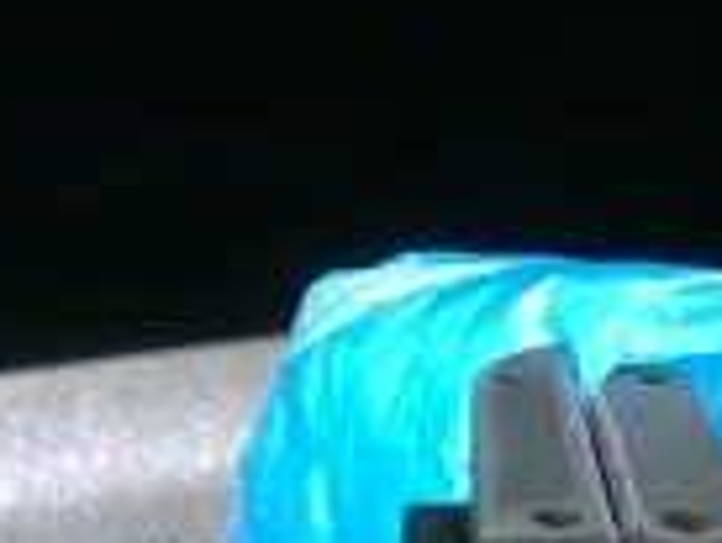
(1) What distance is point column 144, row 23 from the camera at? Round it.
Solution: 126 centimeters
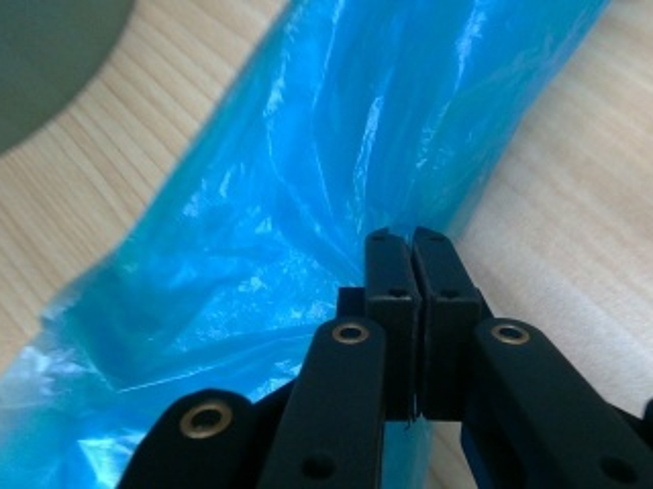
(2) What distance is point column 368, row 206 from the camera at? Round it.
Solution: 12 centimeters
